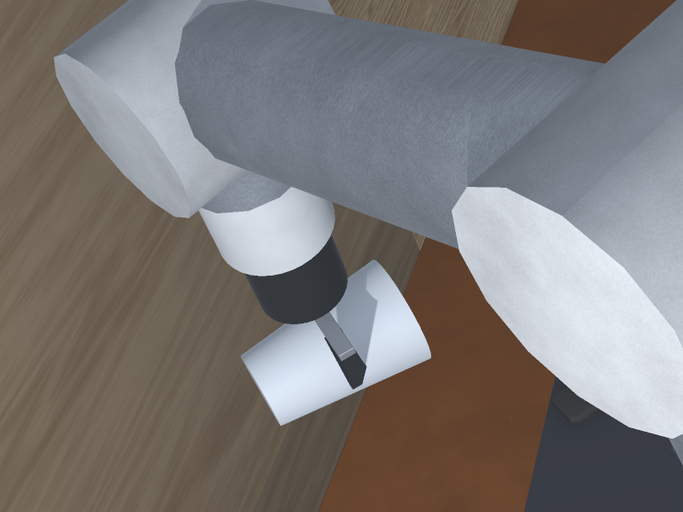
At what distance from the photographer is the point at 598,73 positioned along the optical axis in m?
0.49

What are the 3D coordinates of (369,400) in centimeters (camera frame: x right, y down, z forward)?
(2.3, 11.7, 116.6)

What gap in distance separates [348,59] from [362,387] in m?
0.40

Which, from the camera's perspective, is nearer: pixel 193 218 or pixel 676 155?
pixel 676 155

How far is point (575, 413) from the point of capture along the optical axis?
42.34 inches

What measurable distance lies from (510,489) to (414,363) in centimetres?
15.1

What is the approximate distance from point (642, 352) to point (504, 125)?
106mm

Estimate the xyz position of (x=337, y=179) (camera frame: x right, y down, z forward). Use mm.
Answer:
(-2, -33, 612)

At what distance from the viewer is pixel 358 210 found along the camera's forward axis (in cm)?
62.8

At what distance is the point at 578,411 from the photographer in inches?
42.36

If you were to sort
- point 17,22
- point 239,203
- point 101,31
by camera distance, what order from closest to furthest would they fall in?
point 101,31 → point 239,203 → point 17,22

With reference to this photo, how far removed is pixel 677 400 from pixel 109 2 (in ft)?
2.98

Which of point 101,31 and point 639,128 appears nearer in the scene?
point 639,128

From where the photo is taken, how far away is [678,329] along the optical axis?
1.409ft

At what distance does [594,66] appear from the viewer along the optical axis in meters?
0.52

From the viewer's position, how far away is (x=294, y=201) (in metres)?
0.82

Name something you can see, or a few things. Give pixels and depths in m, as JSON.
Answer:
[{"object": "cup", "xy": [310, 363], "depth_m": 0.946}]

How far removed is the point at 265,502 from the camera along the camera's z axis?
1.52 m
